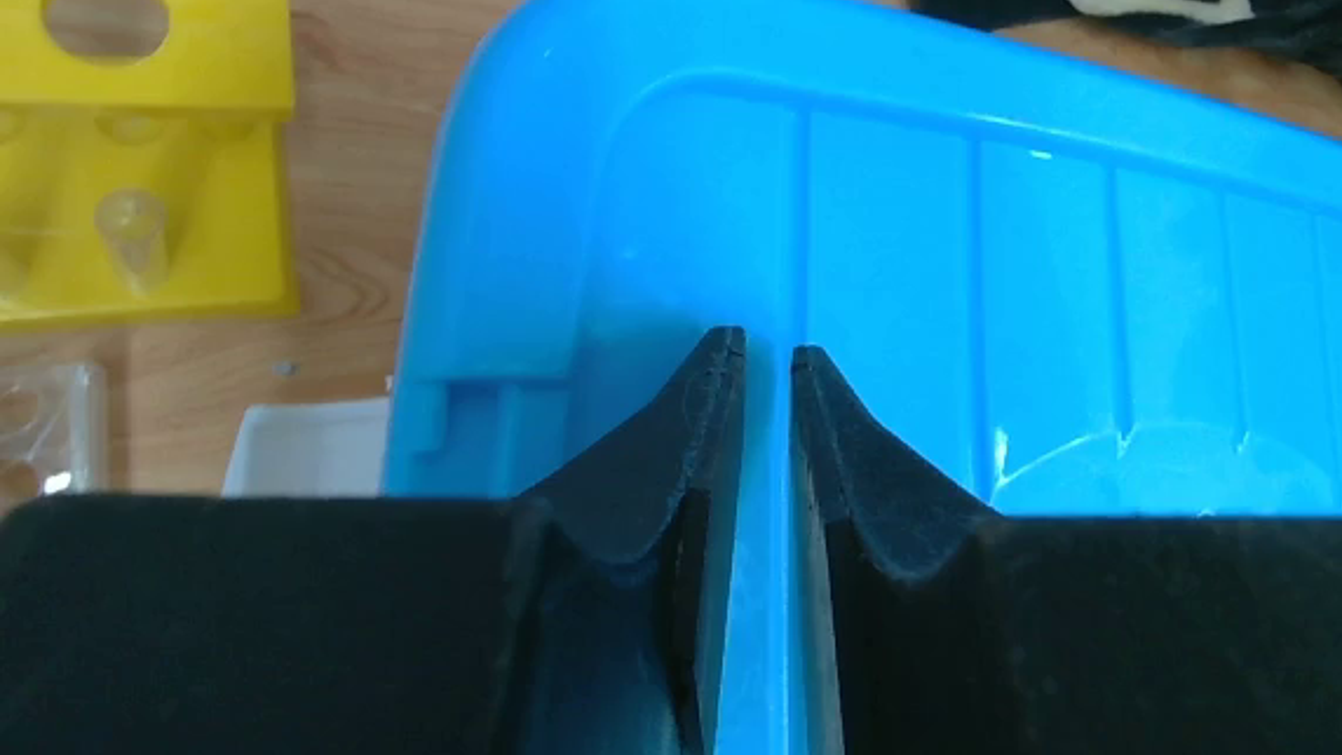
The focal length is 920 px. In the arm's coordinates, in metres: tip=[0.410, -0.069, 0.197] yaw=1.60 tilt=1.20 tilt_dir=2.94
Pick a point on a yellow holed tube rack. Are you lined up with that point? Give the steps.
Yellow holed tube rack: pixel (200, 200)
Going straight down, the gripper lands at: (753, 358)
Error right in the image ≈ -0.092 m
Error up in the image ≈ 0.055 m
Image right, in the arm's axes = (cos(yaw), sin(yaw)) = (cos(1.60), sin(1.60)) = (-0.029, 1.000)
Image up, in the arm's axes = (-sin(yaw), cos(yaw)) = (-1.000, -0.029)
Move = error right · image right + error up · image up = -0.092 · (-0.029, 1.000) + 0.055 · (-1.000, -0.029) = (-0.052, -0.094) m
Goal = tip + move = (0.410, -0.069) + (-0.052, -0.094) = (0.358, -0.163) m
Distance to move = √((-0.052)² + (-0.094)²) = 0.107 m
Lined up (within 0.02 m)? 0.107 ≥ 0.02, so no
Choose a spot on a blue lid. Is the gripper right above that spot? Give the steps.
Blue lid: pixel (1113, 291)
Going straight down, the gripper lands at: (753, 358)
Error right in the image ≈ 0.089 m
Error up in the image ≈ 0.022 m
Image right, in the arm's axes = (cos(yaw), sin(yaw)) = (cos(1.60), sin(1.60)) = (-0.029, 1.000)
Image up, in the arm's axes = (-sin(yaw), cos(yaw)) = (-1.000, -0.029)
Move = error right · image right + error up · image up = 0.089 · (-0.029, 1.000) + 0.022 · (-1.000, -0.029) = (-0.025, 0.088) m
Goal = tip + move = (0.410, -0.069) + (-0.025, 0.088) = (0.385, 0.019) m
Distance to move = √((-0.025)² + 0.088²) = 0.091 m
Lined up (within 0.02 m)? 0.091 ≥ 0.02, so no
